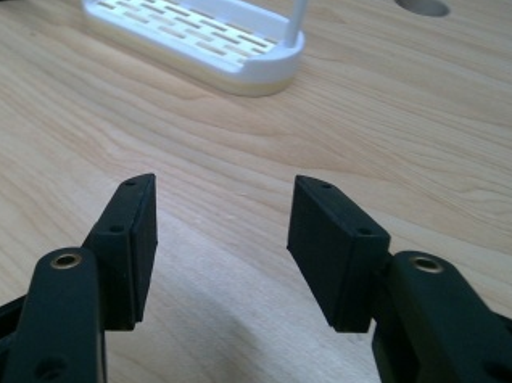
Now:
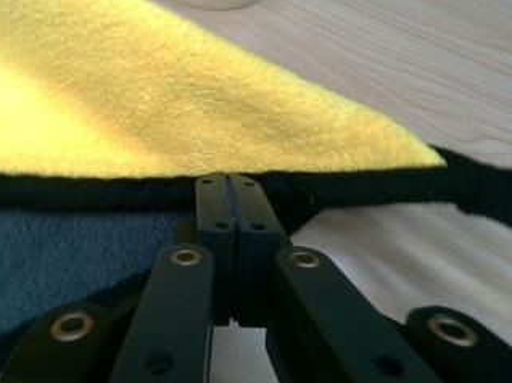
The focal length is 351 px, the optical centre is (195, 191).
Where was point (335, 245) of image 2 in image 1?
hidden
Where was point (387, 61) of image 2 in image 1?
[390, 132]
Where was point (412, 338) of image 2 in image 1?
on the gripper
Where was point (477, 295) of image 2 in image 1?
hidden
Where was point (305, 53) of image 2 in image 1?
[325, 127]
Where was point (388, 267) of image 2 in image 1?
hidden
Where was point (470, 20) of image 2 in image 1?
[453, 99]
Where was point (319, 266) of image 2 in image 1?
on the gripper
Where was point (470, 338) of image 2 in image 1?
on the gripper
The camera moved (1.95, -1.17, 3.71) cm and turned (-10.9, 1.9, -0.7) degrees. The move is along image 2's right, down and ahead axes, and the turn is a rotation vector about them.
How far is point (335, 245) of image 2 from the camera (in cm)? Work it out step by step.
Match in image 1: hidden, so can't triangulate
Depth by eye ≈ 11.4 cm
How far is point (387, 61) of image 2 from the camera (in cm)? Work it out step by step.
Match in image 1: (390, 132)
Lens distortion: small
Corrected for the turn = (390, 132) rotated by (10.9, -1.9, 0.7) degrees = (386, 64)
Parallax in y = 64 - 61 = 3 px, too small to triangulate
Depth by eye ≈ 15.9 cm
